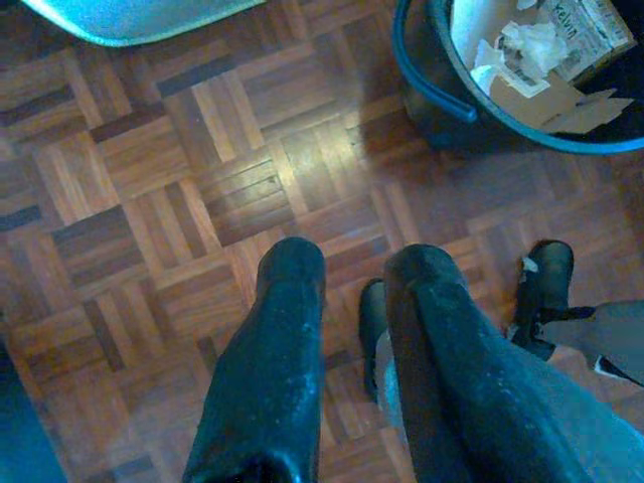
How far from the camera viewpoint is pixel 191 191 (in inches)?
24.37

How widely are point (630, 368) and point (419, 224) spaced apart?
0.315 meters

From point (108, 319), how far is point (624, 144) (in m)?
0.697

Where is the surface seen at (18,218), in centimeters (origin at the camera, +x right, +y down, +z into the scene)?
(-47.3, -3.4, 62.2)

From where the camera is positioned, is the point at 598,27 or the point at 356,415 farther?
the point at 356,415

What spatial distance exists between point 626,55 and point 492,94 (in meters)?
0.150

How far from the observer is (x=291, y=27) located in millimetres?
600

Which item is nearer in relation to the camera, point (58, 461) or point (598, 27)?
point (598, 27)

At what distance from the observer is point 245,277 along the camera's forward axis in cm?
62.7

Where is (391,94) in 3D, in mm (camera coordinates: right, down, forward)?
(103, -222, 608)

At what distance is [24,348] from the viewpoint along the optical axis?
63.6cm

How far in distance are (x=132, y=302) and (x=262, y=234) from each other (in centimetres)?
23.1

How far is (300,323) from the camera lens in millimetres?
68

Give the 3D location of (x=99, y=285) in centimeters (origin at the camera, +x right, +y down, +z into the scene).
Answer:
(-35.2, 6.9, 63.0)

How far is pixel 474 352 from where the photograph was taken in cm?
6.0

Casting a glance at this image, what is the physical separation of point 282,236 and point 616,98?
0.455m

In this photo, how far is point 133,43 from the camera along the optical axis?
0.570m

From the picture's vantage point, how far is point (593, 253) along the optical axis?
62.8 centimetres

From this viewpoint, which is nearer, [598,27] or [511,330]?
[598,27]

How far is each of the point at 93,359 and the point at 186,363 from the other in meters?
0.149

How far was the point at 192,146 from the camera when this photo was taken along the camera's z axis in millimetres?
613
